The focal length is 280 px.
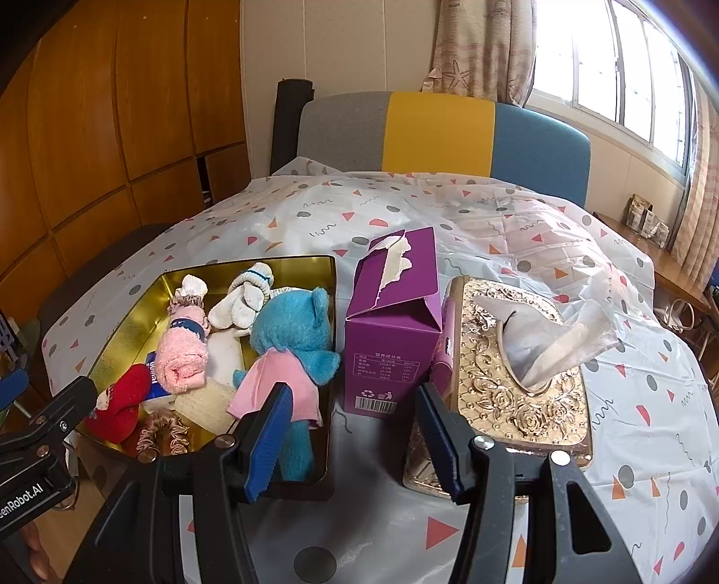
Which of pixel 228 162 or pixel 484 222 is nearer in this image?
pixel 484 222

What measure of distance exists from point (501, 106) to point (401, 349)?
989 mm

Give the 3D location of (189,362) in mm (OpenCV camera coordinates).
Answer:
(-135, 40, 196)

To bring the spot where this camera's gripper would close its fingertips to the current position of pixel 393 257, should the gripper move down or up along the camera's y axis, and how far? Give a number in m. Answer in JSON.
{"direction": "up", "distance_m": 0.077}

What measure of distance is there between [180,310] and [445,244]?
473mm

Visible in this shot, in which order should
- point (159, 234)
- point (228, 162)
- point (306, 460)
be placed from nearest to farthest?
1. point (306, 460)
2. point (159, 234)
3. point (228, 162)

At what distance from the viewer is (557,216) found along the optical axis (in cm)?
51.3

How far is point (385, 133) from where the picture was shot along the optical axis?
2.688 ft

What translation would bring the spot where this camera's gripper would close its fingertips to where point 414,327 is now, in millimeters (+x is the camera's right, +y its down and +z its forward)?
(35, -28, 32)

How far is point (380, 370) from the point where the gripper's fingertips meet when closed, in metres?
0.062

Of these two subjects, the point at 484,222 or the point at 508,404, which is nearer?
the point at 508,404

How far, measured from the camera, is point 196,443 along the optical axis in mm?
202

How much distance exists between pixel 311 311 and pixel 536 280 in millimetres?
418

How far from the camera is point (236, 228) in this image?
53.0 cm

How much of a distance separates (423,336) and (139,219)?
3.954ft

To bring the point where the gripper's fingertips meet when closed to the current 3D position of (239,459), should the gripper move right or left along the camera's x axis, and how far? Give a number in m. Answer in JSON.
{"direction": "left", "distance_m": 0.035}

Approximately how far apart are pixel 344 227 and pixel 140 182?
3.144 feet

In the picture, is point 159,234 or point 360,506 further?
point 159,234

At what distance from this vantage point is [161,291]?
34.8 cm

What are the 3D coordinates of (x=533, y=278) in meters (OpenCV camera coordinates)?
(0.325, -0.064, 0.420)

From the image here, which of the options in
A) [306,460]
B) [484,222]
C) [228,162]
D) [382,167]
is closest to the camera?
[306,460]

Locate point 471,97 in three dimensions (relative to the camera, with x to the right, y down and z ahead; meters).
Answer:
(0.411, -0.756, 0.678)

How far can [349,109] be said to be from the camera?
834mm

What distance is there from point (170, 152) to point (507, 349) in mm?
1347

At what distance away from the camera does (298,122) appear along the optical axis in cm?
96.9

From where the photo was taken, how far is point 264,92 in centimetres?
105.1

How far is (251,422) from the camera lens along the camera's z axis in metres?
0.085
